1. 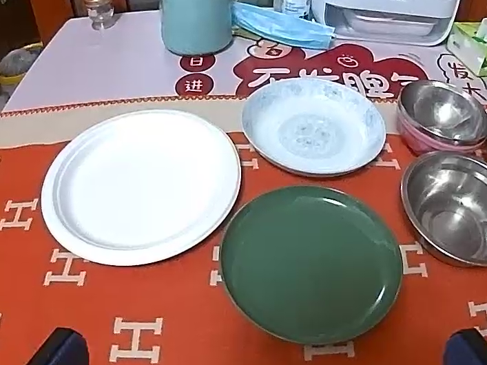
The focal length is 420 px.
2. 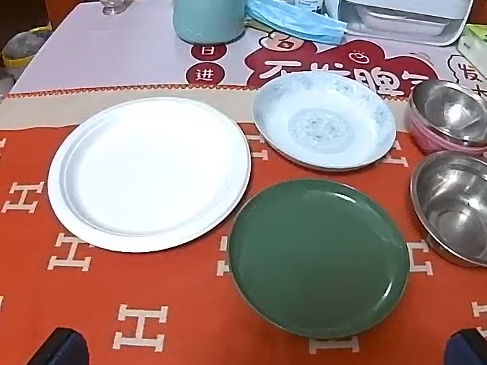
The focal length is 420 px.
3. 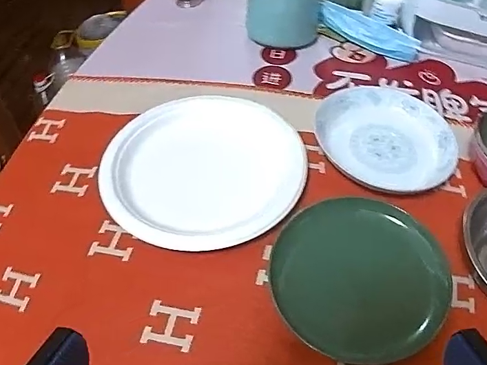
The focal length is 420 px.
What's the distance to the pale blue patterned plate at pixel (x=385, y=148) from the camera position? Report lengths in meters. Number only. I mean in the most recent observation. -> 0.497
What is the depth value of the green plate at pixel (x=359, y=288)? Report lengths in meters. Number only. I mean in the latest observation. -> 0.387
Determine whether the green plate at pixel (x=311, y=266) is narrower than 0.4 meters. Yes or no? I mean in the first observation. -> yes
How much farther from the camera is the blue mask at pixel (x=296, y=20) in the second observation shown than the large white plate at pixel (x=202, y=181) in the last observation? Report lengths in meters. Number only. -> 0.179
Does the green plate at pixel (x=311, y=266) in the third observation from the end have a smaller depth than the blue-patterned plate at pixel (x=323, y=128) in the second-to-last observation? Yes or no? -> yes
